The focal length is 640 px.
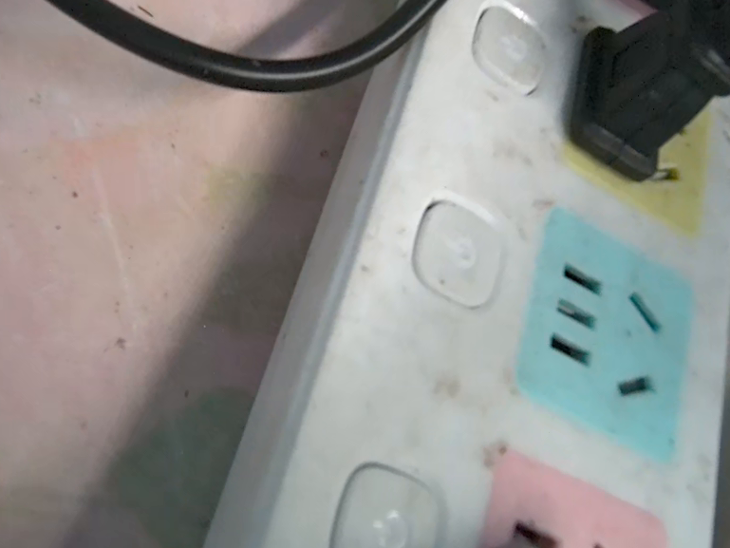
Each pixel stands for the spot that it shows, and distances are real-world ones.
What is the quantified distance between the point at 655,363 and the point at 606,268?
0.018 metres

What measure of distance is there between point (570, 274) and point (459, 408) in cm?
3.5

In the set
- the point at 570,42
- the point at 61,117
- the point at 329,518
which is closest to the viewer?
the point at 329,518

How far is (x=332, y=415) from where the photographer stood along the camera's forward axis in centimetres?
9.3

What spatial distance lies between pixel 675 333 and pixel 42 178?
0.386 feet

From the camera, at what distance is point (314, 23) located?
0.136m

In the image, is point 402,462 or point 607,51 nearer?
point 402,462

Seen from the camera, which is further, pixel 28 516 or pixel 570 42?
pixel 570 42

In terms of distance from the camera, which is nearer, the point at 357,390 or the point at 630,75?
the point at 357,390

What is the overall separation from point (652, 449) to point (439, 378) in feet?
0.137

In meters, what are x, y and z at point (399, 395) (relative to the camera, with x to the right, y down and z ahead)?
(0.005, 0.017, 0.097)

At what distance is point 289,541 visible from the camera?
0.087m

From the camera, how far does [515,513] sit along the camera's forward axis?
0.099 m

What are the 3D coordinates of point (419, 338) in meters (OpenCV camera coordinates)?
(0.008, 0.009, 0.101)

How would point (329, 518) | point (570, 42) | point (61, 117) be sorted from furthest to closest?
1. point (570, 42)
2. point (61, 117)
3. point (329, 518)

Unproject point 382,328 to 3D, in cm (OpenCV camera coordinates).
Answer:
(0.2, 0.8, 9.9)

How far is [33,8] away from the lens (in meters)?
0.112

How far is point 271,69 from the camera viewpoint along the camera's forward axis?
106 mm

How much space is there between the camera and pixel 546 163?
0.120 metres

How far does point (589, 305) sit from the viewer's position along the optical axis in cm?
11.6

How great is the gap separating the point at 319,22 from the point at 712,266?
0.094m

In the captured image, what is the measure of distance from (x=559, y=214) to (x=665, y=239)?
0.084ft

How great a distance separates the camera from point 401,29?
11.5 centimetres
